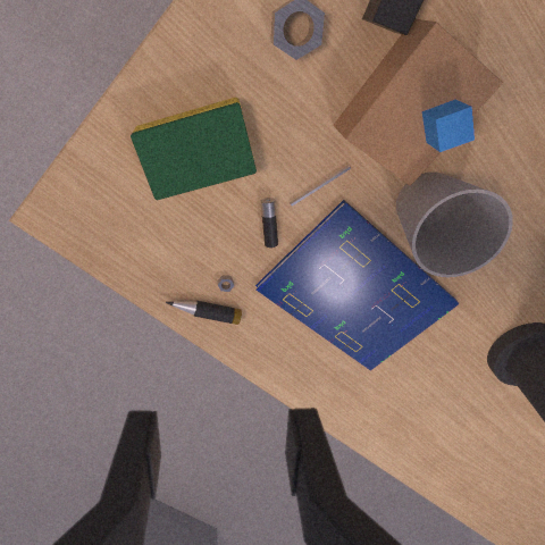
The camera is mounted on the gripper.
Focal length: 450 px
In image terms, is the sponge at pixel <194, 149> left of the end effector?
yes
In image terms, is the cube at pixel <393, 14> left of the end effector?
no
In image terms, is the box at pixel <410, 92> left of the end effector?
no
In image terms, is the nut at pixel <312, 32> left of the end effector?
no
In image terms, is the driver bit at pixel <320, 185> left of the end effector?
no
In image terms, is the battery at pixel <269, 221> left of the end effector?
no
